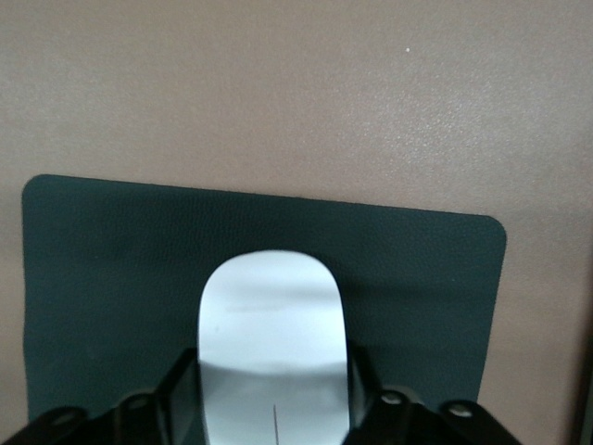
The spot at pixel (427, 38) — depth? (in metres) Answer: 0.137 m
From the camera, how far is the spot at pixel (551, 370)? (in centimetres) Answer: 15.7 cm
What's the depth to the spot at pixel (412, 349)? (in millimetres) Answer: 158 mm
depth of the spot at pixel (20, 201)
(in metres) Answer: 0.152 m
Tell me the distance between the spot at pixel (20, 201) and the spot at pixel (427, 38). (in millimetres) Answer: 179 mm
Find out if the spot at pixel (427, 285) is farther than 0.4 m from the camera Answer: No
